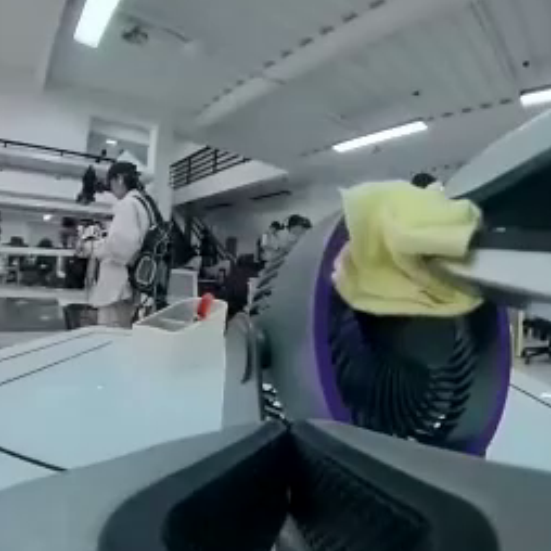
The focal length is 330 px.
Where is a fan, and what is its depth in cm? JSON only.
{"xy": [324, 348], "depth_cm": 12.2}
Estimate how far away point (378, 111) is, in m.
3.761
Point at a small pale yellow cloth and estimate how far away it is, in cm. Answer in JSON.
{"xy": [402, 224], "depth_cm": 12.8}
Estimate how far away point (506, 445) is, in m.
0.235
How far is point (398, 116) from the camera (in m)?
3.810
